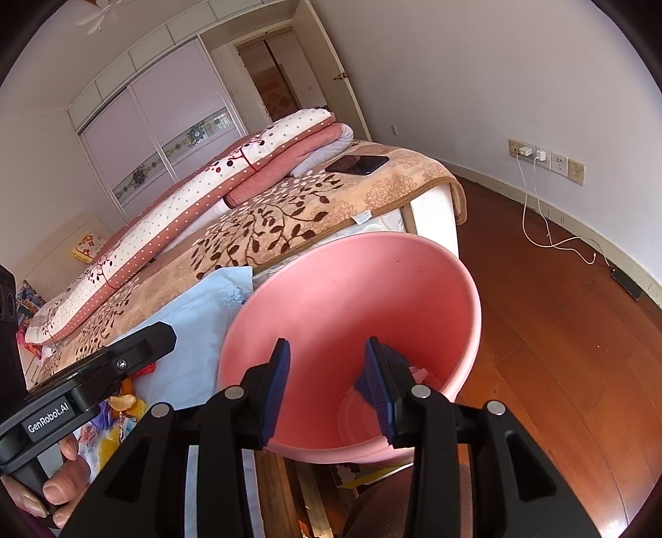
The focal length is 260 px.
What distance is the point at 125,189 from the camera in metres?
2.07

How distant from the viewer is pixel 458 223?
1.585 feet

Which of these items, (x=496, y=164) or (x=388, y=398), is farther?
(x=496, y=164)

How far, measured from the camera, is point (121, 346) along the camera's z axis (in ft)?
0.32

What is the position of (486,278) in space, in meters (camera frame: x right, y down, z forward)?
(0.551, -0.009, 0.769)

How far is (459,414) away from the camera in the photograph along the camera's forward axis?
64 millimetres

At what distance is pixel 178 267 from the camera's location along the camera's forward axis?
50.8 centimetres

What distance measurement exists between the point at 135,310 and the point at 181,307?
23.7 cm

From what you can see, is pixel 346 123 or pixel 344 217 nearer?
pixel 344 217

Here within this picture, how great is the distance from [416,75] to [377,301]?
5.359ft

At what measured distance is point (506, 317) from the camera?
634mm

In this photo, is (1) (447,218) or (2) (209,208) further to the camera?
(2) (209,208)

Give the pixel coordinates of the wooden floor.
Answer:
(558, 331)

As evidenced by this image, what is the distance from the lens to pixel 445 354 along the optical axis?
0.25 m

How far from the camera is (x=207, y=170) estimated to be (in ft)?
1.85

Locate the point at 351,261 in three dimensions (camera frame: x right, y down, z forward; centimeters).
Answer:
(2.6, -2.2, 28.8)

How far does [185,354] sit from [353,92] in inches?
102.16

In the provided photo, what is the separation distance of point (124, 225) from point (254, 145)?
2.77 metres
